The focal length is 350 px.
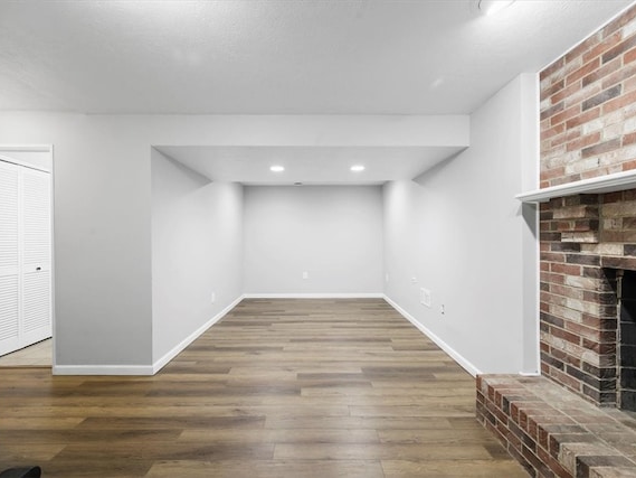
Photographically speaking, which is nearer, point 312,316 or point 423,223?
point 423,223

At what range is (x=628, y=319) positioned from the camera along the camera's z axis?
1783 millimetres

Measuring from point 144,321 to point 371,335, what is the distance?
243 cm

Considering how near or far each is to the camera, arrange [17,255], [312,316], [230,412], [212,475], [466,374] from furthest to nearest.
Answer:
[312,316], [17,255], [466,374], [230,412], [212,475]

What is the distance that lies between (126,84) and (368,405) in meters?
2.74

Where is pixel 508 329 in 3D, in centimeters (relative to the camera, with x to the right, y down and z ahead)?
(129, 62, 237)

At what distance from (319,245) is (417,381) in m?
3.83

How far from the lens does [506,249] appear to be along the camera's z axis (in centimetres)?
237

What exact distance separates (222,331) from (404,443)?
279cm

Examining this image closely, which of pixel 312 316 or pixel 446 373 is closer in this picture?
pixel 446 373

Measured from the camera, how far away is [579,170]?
6.40 feet

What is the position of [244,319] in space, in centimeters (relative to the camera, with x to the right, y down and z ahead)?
(-103, 112, 480)

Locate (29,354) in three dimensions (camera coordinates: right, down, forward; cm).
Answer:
(-289, 115, 340)

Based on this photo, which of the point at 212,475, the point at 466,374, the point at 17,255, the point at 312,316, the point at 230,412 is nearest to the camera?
the point at 212,475

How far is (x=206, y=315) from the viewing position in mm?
4318

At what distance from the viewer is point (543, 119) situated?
7.27ft

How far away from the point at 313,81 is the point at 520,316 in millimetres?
2047

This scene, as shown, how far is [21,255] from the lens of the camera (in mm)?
3526

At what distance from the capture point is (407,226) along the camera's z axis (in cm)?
484

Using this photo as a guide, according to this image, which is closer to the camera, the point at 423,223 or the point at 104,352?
the point at 104,352

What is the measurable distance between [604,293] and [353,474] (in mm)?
1569

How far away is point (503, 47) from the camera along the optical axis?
76.0 inches

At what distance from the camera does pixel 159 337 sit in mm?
3051
